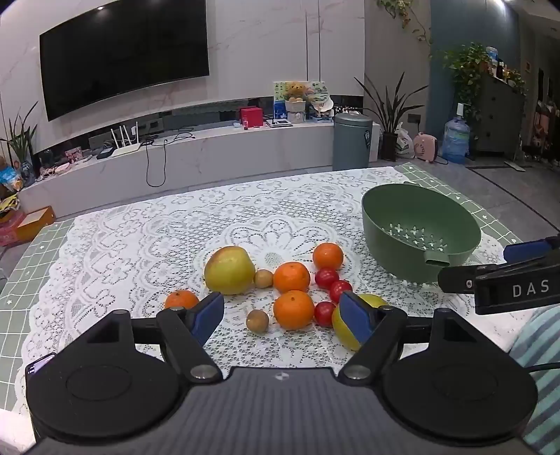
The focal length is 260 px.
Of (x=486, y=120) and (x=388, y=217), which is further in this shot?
(x=486, y=120)

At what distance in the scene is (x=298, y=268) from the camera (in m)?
0.326

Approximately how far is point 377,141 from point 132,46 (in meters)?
1.855

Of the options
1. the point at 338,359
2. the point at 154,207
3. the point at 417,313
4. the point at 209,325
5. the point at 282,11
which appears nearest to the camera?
the point at 209,325

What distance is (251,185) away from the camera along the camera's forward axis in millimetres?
622

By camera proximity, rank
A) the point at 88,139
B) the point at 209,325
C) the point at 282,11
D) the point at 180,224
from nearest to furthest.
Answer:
the point at 209,325 → the point at 180,224 → the point at 282,11 → the point at 88,139

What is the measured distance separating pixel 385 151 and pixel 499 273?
2067mm

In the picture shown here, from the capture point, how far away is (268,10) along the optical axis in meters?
1.293

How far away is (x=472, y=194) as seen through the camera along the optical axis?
4.851 ft

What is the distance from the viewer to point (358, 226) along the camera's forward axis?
0.466 metres

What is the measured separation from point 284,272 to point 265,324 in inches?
2.84

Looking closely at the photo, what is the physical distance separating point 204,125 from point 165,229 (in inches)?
58.63

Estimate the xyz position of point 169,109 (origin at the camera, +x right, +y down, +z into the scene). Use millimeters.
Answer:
(-764, -857, 1526)

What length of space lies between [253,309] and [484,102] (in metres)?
2.947

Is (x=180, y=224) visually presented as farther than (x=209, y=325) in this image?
Yes

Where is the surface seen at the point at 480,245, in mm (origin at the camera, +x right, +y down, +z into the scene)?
(392, 23, 402)

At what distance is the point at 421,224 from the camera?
0.432m

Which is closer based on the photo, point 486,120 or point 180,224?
point 180,224

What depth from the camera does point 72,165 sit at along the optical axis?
1.360m

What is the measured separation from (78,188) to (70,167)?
19.7 centimetres

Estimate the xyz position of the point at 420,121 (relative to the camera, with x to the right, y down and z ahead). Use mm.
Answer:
(1350, -1087, 2095)

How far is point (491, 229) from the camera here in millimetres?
444

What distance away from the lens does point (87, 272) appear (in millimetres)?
371
